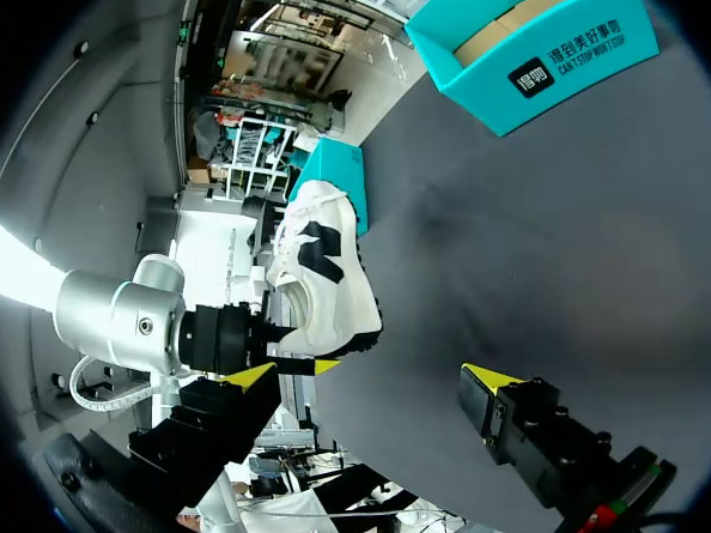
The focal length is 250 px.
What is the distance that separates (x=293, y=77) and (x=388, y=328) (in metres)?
5.57

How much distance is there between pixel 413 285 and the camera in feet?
1.58

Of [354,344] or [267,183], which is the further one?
[267,183]

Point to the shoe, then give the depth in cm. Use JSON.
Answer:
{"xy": [324, 268], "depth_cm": 31.1}

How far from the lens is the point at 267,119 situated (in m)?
2.85

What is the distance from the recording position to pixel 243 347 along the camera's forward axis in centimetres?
21.7

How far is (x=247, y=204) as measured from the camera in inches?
178.15

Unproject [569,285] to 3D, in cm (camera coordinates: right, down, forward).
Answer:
(25.2, 2.0, 21.8)

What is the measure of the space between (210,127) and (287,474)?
13.052 feet

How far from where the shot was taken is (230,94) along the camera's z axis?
238.1cm

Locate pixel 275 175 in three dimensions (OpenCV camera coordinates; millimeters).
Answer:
(-1454, -1651, 4203)

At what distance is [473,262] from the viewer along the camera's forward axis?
0.36m

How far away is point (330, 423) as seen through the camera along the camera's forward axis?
2.590 ft

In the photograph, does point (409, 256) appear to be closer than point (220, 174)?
Yes

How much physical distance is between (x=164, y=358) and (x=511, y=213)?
45.6 cm

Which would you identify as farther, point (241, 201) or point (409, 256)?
point (241, 201)

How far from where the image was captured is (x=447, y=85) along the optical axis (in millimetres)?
239

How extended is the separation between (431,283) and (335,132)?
3.27 meters
